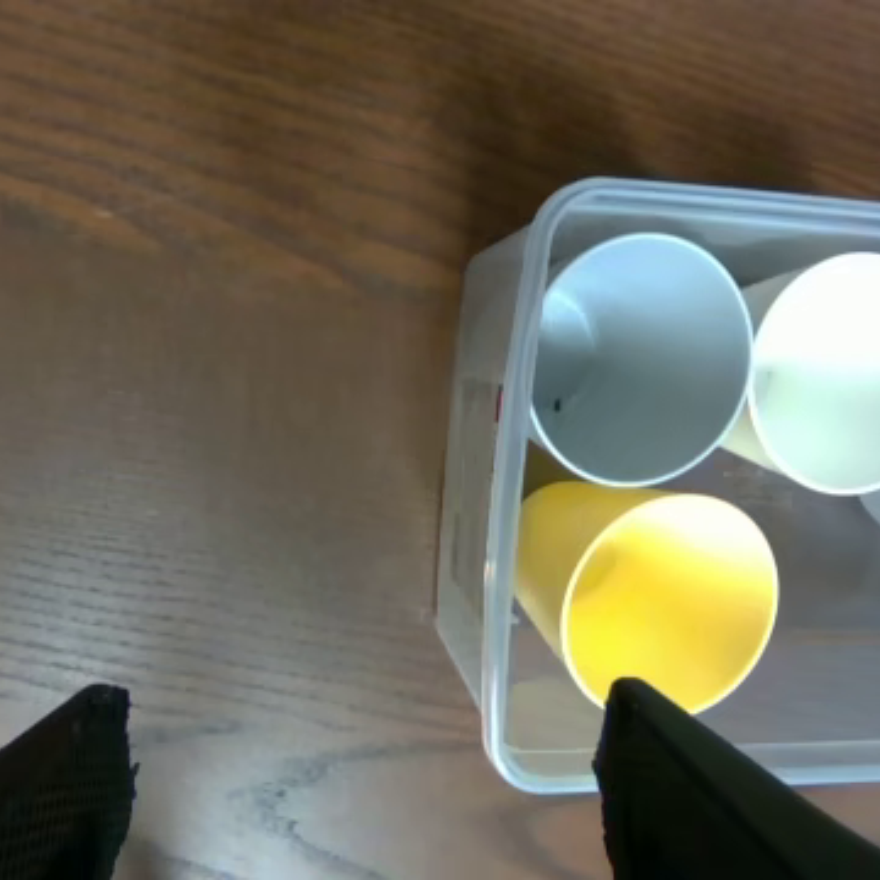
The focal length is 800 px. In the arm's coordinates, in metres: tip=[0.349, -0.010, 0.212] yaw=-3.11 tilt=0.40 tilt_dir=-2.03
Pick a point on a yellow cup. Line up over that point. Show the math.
Yellow cup: at (644, 563)
Spot straight below the gripper: (237, 463)
Error right in the picture ≈ 0.153 m
Error up in the picture ≈ -0.036 m
Picture right, in the arm's axes = (cos(yaw), sin(yaw)) = (cos(-3.11), sin(-3.11)) = (-1.000, -0.032)
Picture up, in the arm's axes = (-sin(yaw), cos(yaw)) = (0.032, -1.000)
Move = error right × picture right + error up × picture up = 0.153 × (-1.000, -0.032) + (-0.036) × (0.032, -1.000) = (-0.154, 0.031) m
New position = tip + move = (0.349, -0.010) + (-0.154, 0.031) = (0.195, 0.021) m
Distance to move = √((-0.154)² + 0.031²) = 0.157 m
Lined up before moving (within 0.02 m)? 0.157 ≥ 0.02, so no
